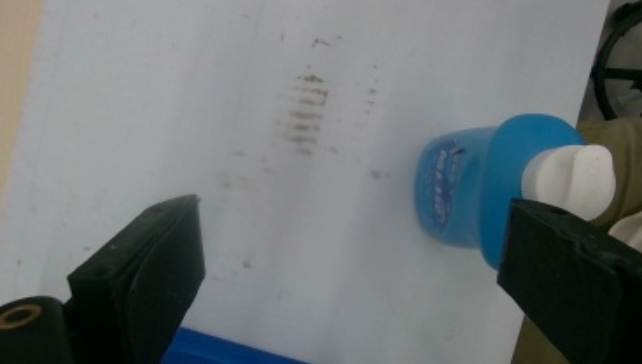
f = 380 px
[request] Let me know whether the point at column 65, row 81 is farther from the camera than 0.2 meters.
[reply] Yes.
